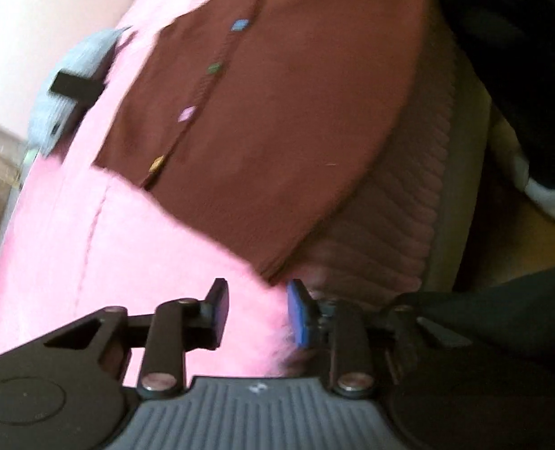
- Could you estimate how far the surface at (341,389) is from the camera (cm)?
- Approx. 6.2 cm
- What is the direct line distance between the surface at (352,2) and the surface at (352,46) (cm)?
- Approx. 6.4 cm
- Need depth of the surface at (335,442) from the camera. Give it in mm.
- Approx. 48 mm
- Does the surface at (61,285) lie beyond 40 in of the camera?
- No
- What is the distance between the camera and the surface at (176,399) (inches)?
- Approx. 2.3 in
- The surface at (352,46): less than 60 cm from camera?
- Yes
